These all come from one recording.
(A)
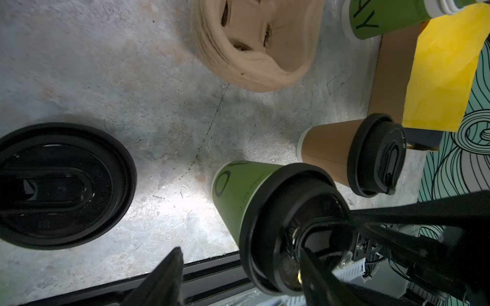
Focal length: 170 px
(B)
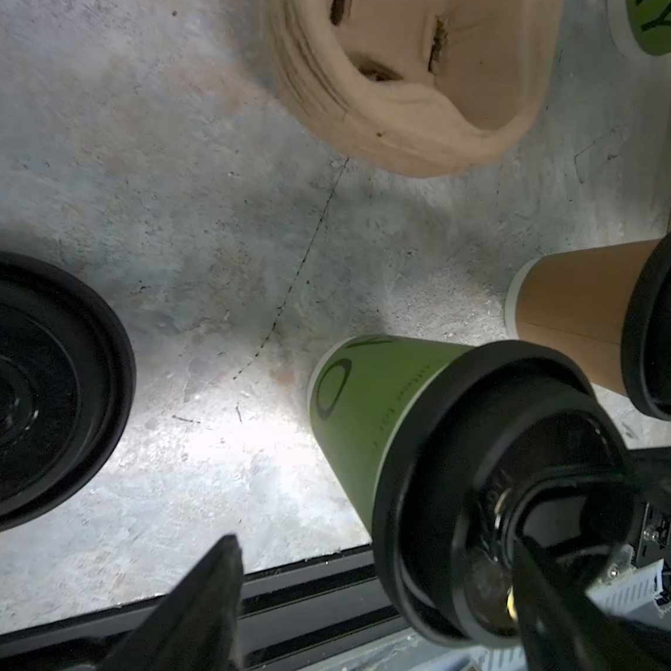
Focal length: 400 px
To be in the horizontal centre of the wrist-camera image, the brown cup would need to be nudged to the left.
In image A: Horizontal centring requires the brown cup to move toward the left.
